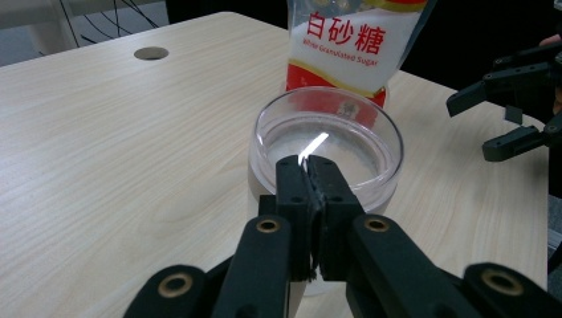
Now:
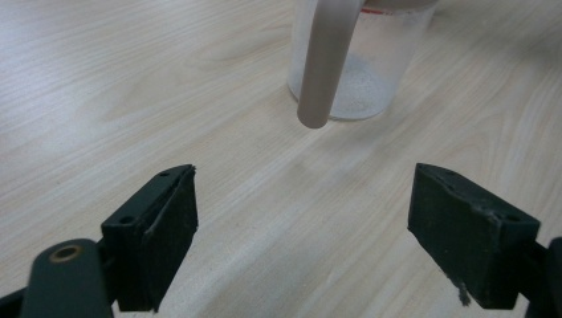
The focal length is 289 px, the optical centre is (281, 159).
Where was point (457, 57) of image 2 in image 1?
[407, 187]
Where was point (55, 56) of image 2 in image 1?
out of view
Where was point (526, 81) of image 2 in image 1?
[470, 210]
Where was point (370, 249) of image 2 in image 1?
out of view
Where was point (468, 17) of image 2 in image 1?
[411, 135]
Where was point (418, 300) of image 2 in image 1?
out of view
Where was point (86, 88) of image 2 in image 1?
[20, 284]
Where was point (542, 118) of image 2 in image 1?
[490, 257]
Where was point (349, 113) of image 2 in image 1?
[312, 289]
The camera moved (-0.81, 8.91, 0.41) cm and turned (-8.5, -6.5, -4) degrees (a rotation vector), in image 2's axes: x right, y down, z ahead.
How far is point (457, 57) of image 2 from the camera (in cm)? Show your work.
In image 1: (407, 187)
Lens distortion: small
Corrected for the turn = (407, 187) rotated by (8.5, 6.5, 4) degrees = (446, 155)
Parallax in y = 155 - 57 = 98 px
Pixels from centre = 155 - 159 = -4 px
Depth = (focal length * move down - pixels from centre * move ahead) / parallax = (289 * 8.91 - (-4) * 0.41) / 98 = (2574.99 - (-1.64)) / 98 = 2576.63 / 98 = 26.3 cm
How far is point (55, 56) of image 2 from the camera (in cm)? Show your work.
In image 1: out of view, so can't triangulate
Estimated depth ≈ 22.1 cm
